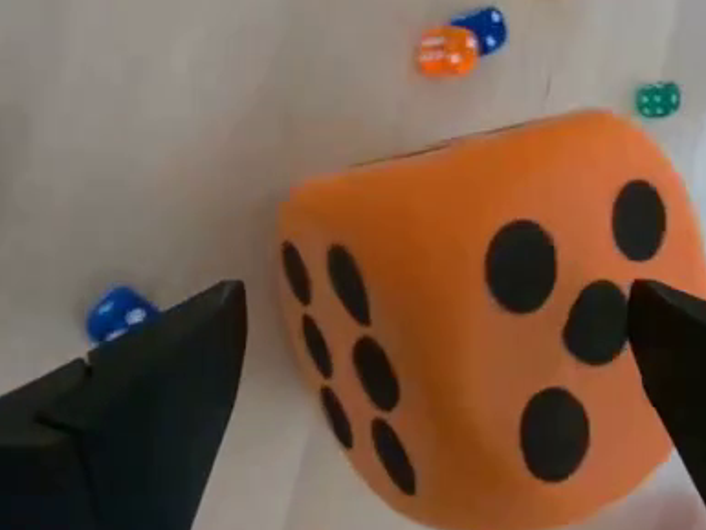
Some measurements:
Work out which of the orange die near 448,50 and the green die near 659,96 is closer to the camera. orange die
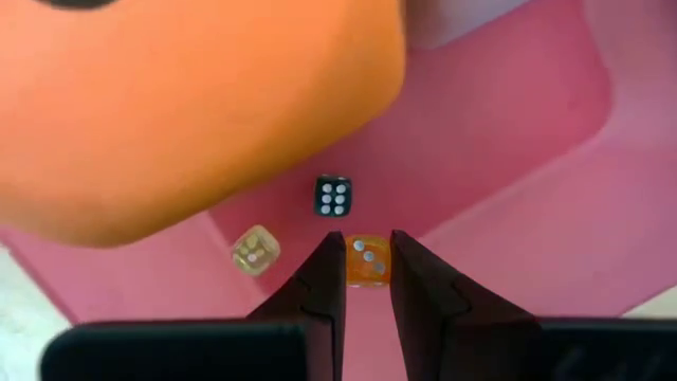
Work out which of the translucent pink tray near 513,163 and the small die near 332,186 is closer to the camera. small die
